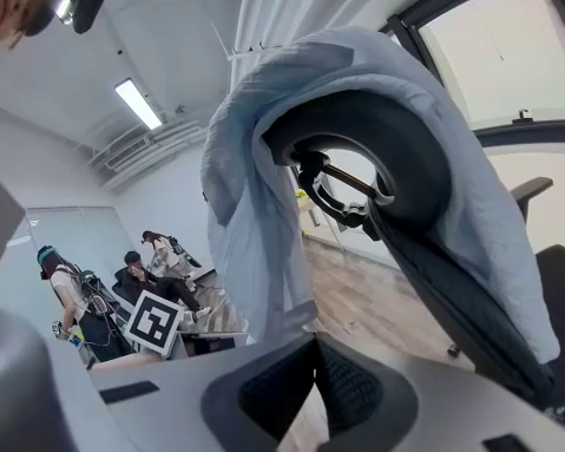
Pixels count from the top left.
(1) the depth at pixel x=369, y=289? (Unit: feet) Answer in JSON.
Solution: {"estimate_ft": 4.0}
(2) Would pixel x=460, y=159 be more than 0.5 feet from the camera in this shot? Answer in JSON.
Solution: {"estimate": false}
(3) Tell me the distance from the camera to pixel x=175, y=170. (Unit: feet) Answer in JSON.
Solution: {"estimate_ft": 11.8}
(4) Is pixel x=185, y=197 at a shallower depth than pixel x=188, y=303? Answer in JSON.
Solution: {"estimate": false}
(5) I need to know which is nearer the camera, pixel x=458, y=143 or pixel x=178, y=231. Answer in JSON.
Solution: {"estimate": "pixel x=458, y=143"}
